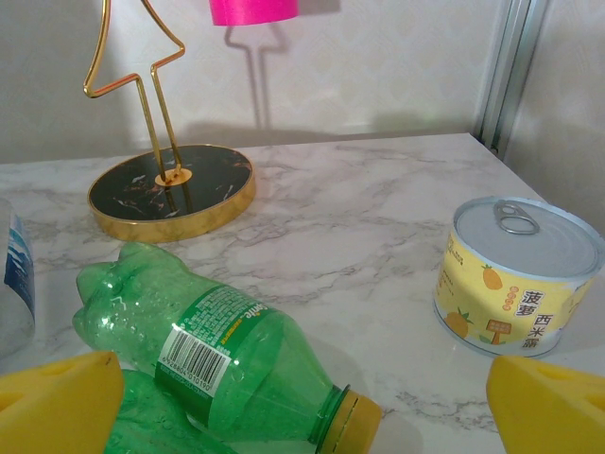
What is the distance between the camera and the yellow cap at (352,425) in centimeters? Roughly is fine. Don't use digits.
fifteen centimetres

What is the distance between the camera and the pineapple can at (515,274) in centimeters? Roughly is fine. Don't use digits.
eighteen centimetres

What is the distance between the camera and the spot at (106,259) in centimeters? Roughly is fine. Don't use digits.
twenty-nine centimetres

